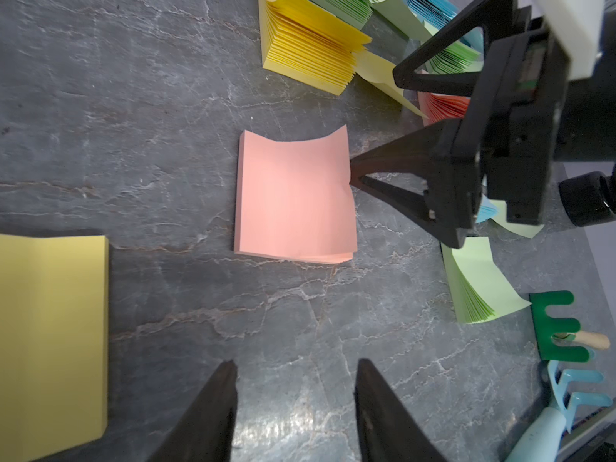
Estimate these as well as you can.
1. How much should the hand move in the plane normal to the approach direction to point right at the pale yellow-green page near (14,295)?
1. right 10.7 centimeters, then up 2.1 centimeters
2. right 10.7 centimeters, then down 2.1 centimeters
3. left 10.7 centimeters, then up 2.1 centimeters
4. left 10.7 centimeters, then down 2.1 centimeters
3
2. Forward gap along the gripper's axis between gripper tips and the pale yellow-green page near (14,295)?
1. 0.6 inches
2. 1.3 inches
1
